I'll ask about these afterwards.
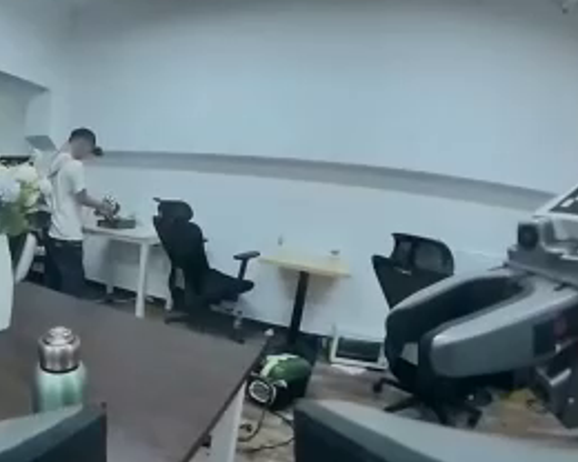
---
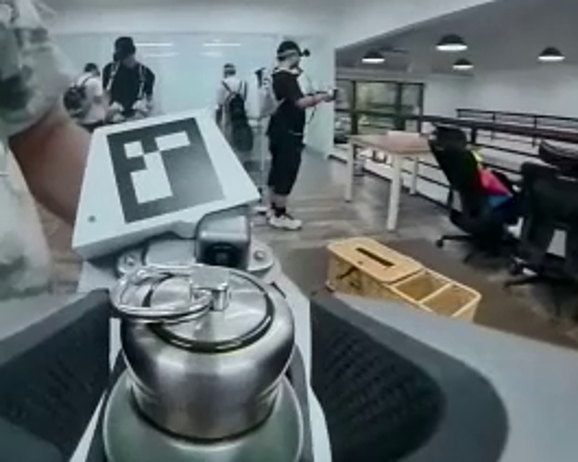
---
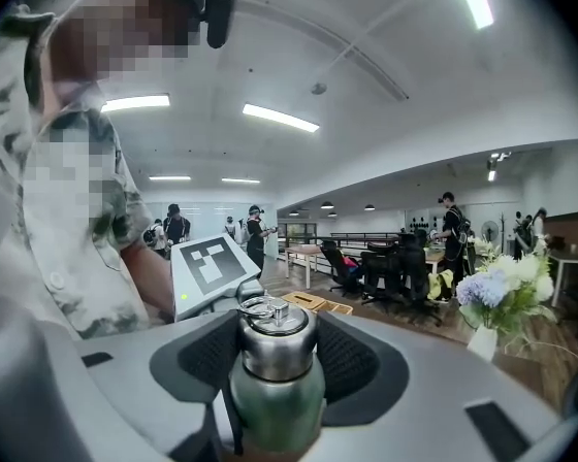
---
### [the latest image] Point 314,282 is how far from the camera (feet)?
About 11.1ft

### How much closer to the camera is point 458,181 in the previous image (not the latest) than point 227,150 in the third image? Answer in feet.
4.7ft

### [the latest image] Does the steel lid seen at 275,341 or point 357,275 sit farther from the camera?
Point 357,275

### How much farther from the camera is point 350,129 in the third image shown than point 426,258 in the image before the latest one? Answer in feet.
6.7ft

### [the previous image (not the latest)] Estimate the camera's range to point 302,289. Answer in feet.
About 2.7ft

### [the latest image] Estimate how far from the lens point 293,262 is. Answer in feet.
About 16.9ft

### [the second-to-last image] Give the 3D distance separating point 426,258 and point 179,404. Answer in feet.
About 3.3ft

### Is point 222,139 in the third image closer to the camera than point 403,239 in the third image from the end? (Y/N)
N

